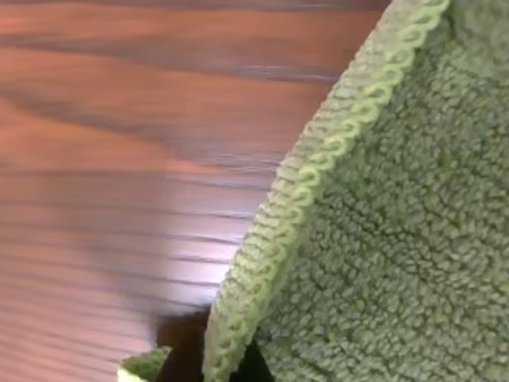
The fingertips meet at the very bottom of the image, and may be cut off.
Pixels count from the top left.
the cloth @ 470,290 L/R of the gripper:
Right.
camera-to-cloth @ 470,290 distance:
3.6 inches.
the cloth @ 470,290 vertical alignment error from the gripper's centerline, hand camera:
Up: 0.6 inches.
